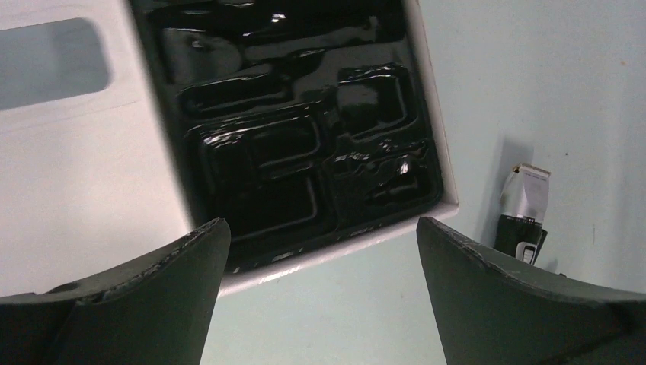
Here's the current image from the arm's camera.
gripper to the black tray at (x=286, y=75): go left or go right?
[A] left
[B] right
A

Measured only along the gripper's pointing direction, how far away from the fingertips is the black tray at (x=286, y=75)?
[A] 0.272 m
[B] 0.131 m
B

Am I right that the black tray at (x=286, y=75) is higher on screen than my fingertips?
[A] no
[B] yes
B

